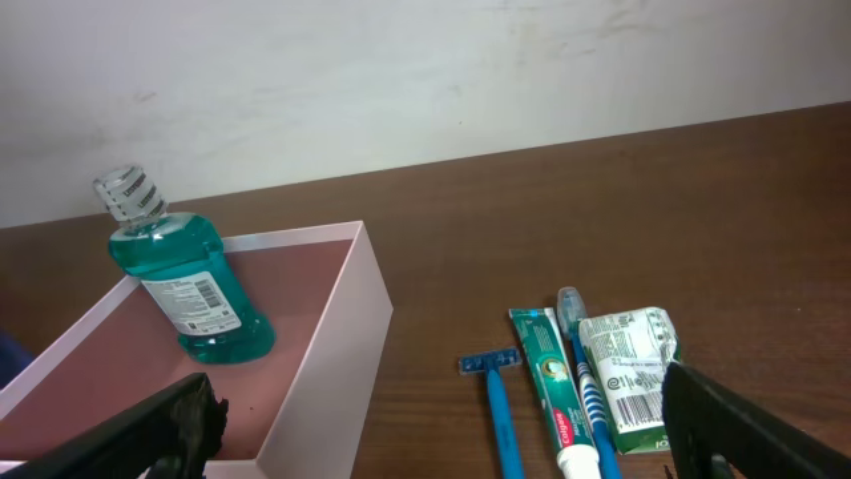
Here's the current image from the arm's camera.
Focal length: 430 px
If you subtract the horizontal image position of the packet at (632, 373) from that of the teal bottle at (193, 300), measured from the left edge, is the result positive? Format: JSON
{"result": "no"}
Which vertical edge of the picture, right or left, is nearest to the packet at (632, 373)? Format: JSON
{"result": "right"}
Would moving the gripper left in the camera's view bring it closer to the toothpaste tube at (545, 373)? Format: JSON
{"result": "no"}
Cutting the photo along a vertical line between the toothpaste tube at (545, 373) and the teal bottle at (193, 300), which half, left or right, would the teal bottle at (193, 300) end up in? Format: JSON
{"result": "left"}
